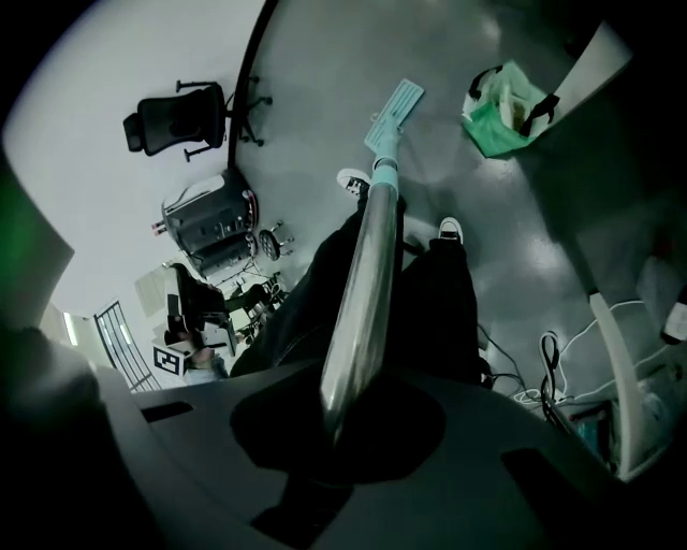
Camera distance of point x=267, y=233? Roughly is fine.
about 148 cm
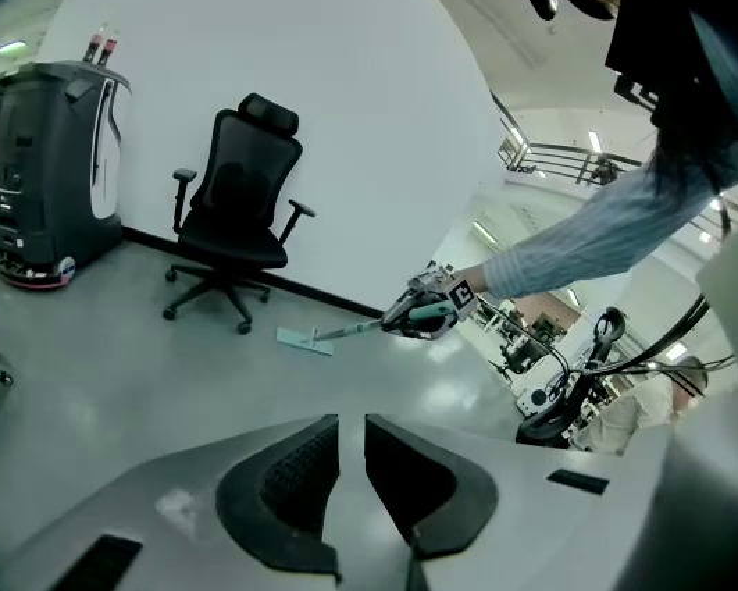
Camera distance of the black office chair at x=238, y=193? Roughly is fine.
about 101 cm
